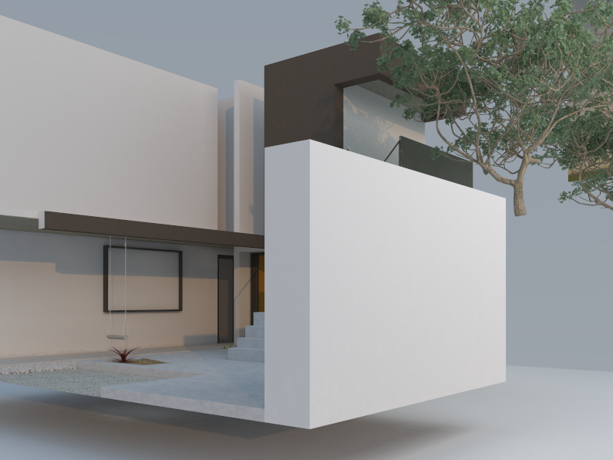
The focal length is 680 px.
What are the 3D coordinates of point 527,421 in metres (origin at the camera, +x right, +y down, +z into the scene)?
(3.06, 2.66, 9.38)

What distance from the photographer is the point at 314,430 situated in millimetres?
8628

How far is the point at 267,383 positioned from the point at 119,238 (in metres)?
8.13

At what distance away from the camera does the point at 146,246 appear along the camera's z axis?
13827mm

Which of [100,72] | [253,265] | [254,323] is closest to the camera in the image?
[254,323]

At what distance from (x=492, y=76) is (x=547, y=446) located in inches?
195

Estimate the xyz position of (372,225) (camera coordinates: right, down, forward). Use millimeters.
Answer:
(603, -35, 6346)

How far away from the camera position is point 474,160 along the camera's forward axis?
11.0 metres

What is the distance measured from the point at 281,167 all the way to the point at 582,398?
8378mm

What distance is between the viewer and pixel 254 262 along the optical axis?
1514cm

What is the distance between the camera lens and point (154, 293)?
13.9 meters

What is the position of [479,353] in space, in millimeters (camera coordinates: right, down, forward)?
(2062, 1478, 8121)

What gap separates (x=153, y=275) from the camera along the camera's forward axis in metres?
13.9

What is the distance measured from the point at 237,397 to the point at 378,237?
2.02 metres

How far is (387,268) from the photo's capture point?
21.4 ft

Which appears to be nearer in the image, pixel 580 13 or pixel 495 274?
pixel 495 274

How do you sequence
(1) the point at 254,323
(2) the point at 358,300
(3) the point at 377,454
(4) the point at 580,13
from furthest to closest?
(4) the point at 580,13, (1) the point at 254,323, (3) the point at 377,454, (2) the point at 358,300

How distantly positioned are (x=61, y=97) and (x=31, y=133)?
966 millimetres

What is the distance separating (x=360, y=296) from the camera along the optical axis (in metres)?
6.12

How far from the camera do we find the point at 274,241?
5.80 metres

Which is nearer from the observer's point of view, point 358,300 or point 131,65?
point 358,300

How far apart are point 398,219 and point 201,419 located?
4473mm

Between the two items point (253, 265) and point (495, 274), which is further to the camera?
point (253, 265)
